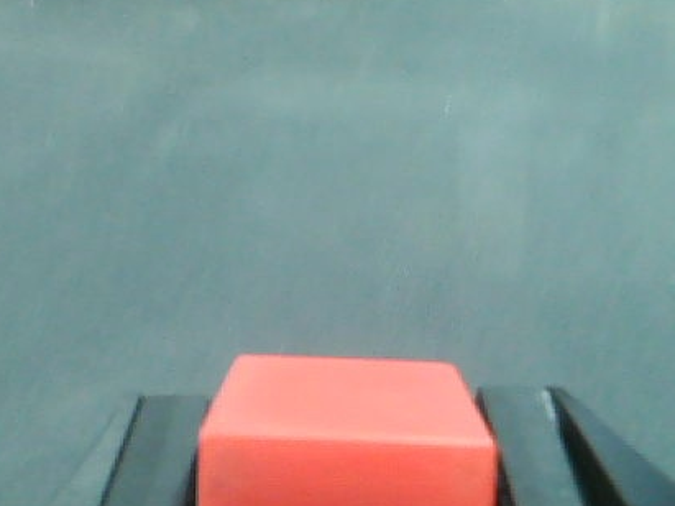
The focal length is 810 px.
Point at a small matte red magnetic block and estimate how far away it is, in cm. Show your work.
Pixel: (350, 469)
Edge pixels: (197, 501), (493, 501)
Span in pixels = 493 − 197 = 296 px
True span ≈ 3.4 cm
Depth = focal length × true span / span in pixels = 810 × 3.4 / 296 = 9.3 cm
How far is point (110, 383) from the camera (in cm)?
45.6
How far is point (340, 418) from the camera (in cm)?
9.8
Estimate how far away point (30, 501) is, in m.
0.400
